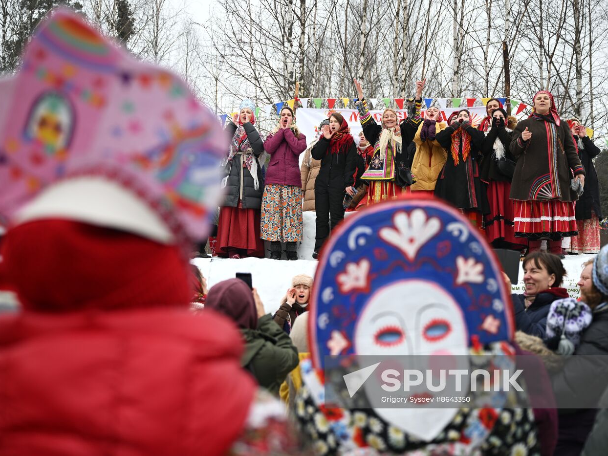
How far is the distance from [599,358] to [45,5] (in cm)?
1950

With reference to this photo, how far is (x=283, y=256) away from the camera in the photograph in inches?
332

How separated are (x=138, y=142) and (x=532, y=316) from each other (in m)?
2.86

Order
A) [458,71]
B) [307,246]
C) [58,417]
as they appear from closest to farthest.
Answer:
[58,417] → [307,246] → [458,71]

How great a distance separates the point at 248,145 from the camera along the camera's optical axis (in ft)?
27.5

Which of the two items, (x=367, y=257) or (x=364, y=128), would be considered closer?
(x=367, y=257)

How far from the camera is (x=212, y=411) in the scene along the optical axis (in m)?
1.09

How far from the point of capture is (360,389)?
5.82 ft

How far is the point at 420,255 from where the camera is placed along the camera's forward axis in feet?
5.70

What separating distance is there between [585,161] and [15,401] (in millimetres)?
9243

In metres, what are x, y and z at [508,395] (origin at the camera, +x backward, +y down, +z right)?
(-1.82, 0.48, 0.58)

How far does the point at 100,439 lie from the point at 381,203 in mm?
966

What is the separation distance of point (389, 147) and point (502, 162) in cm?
147

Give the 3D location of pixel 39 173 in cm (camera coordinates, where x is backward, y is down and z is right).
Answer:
(-116, -10, -48)

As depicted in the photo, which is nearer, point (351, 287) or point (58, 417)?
point (58, 417)

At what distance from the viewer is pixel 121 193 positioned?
1133 mm

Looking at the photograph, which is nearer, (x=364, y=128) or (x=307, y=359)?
(x=307, y=359)

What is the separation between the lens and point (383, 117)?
26.2 feet

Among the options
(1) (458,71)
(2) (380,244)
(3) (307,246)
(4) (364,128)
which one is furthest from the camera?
(1) (458,71)

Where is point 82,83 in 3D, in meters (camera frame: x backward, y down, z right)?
(-1.15, -0.26, -0.40)

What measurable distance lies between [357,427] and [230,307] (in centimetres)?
110

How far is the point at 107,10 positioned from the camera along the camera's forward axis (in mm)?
17561

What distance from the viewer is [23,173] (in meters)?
1.17
